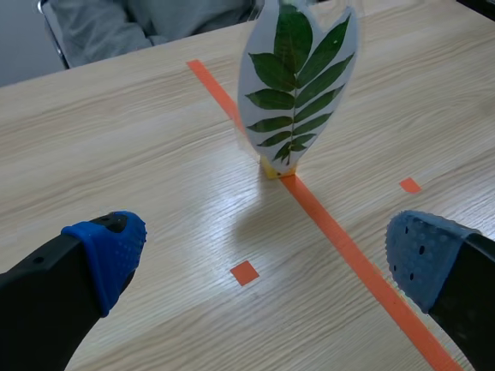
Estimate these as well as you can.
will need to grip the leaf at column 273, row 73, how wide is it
19 mm

